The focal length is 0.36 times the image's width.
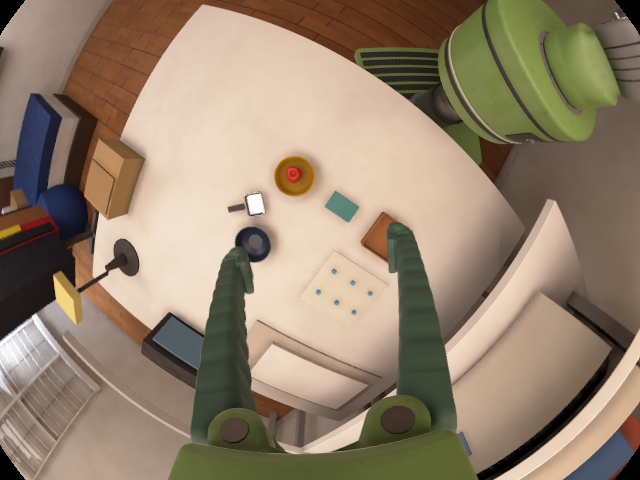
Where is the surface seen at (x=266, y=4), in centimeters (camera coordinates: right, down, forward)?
(-38.5, -169.7, 98.9)

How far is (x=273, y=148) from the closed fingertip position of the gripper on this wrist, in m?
0.535

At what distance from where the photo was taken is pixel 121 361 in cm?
152.8

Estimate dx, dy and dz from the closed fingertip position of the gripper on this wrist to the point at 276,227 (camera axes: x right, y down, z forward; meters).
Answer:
(-0.138, -0.053, 0.495)

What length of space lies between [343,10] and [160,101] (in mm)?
1389

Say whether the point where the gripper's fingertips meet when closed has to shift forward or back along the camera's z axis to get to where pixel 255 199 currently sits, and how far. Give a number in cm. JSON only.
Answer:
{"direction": "forward", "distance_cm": 46.6}

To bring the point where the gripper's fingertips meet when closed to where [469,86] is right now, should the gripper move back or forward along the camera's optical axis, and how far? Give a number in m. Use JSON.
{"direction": "forward", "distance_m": 0.092}

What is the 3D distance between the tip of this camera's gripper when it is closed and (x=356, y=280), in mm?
568

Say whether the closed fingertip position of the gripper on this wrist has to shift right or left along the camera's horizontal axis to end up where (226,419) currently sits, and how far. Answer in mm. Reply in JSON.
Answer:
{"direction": "left", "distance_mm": 25}

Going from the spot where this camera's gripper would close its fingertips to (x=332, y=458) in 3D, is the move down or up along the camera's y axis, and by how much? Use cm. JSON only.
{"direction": "down", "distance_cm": 3.2}

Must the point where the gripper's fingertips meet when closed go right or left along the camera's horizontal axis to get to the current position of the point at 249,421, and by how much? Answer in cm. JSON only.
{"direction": "left", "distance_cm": 1.8}

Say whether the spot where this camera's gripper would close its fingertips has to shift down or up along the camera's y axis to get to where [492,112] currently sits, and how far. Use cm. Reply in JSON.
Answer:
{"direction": "up", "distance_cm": 27.2}

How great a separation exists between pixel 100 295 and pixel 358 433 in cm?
284.1

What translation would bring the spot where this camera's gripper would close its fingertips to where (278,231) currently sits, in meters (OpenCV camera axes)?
(-0.132, -0.041, 0.499)

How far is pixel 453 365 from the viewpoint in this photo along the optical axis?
478 millimetres

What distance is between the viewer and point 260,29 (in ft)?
1.731

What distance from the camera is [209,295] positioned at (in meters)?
0.806

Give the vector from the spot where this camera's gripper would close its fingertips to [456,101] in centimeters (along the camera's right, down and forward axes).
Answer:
(31.9, -33.5, 16.4)

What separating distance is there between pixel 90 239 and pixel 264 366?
2.192m

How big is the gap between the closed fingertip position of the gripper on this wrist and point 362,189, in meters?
0.508
